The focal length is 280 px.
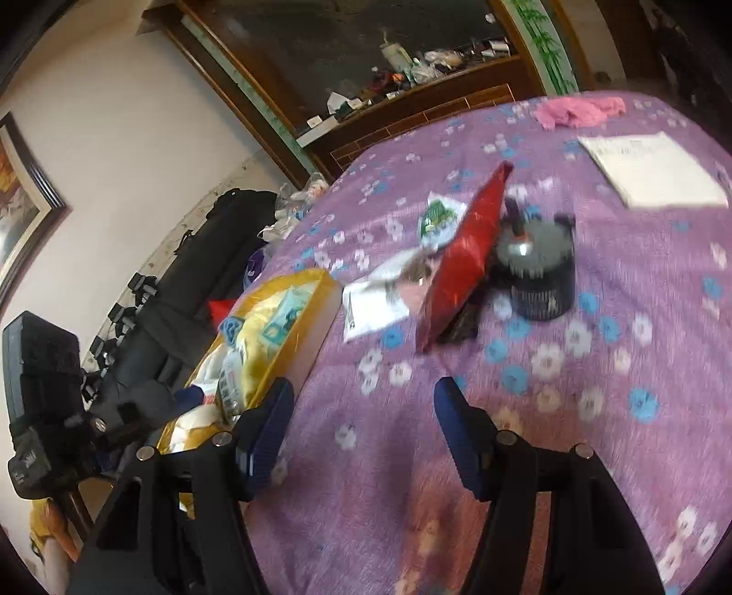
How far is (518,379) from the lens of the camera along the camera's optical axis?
16.1cm

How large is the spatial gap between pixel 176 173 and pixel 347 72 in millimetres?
1094

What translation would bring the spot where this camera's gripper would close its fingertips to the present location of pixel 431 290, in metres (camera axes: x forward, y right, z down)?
(0.055, 0.043, -0.048)

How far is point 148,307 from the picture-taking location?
982 mm

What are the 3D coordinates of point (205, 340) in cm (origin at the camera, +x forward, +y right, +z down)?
(106.2, -68.1, 14.1)

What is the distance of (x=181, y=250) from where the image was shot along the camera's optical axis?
1199mm

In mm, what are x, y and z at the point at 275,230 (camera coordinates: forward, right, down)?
(1198, -404, -351)

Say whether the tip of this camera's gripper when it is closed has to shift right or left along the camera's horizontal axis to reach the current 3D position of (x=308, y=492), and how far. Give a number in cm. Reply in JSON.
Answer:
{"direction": "left", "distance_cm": 4.5}

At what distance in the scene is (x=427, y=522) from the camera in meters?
0.129

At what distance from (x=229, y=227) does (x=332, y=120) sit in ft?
2.508

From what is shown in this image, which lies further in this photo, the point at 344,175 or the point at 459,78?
the point at 459,78

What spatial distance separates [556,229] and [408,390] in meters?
0.159

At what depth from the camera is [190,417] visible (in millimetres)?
259

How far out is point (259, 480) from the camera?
0.228 feet

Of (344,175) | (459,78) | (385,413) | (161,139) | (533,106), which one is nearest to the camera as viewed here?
(385,413)

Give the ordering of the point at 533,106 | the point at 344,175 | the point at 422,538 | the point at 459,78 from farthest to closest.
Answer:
the point at 459,78, the point at 344,175, the point at 533,106, the point at 422,538

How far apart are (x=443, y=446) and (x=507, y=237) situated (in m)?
0.145

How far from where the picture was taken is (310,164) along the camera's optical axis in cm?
160.2

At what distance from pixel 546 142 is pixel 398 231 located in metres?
0.292

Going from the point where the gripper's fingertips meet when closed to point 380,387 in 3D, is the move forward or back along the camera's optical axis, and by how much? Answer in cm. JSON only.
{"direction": "forward", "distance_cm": 9.0}

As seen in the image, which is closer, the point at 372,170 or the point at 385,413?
the point at 385,413

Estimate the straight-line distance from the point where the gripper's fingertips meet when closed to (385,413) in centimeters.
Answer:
8.5

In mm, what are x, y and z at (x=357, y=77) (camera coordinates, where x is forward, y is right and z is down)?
(1081, -35, -1176)

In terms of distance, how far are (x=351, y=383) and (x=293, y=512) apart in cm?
12.5

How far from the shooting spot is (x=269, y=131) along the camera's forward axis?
1.433 meters

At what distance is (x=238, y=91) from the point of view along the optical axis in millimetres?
1217

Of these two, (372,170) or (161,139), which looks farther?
(161,139)
